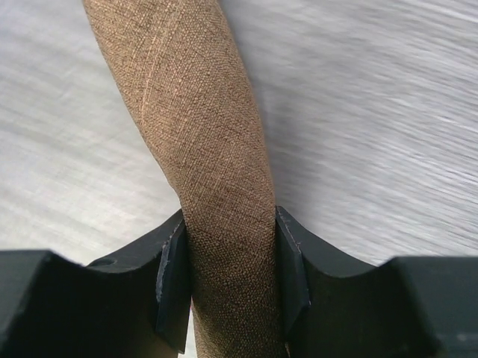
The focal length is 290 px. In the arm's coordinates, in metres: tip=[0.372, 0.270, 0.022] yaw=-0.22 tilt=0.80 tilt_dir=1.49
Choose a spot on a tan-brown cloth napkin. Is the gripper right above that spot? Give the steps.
Tan-brown cloth napkin: at (169, 51)
Spot straight below the gripper: (234, 213)
Gap right in the image ≈ -0.019 m
Gap up in the image ≈ 0.067 m
Image right, in the arm's axes = (cos(yaw), sin(yaw)) = (cos(-0.22), sin(-0.22)) = (0.976, -0.218)
Image up, in the arm's axes = (-sin(yaw), cos(yaw)) = (0.218, 0.976)
Move = gap right × image right + gap up × image up = -0.019 × (0.976, -0.218) + 0.067 × (0.218, 0.976) = (-0.004, 0.070) m
New position = tip + move = (0.372, 0.270) + (-0.004, 0.070) = (0.368, 0.340) m
Length of the move = √((-0.004)² + 0.070²) = 0.070 m
Lined up (within 0.02 m)? 0.070 ≥ 0.02, so no
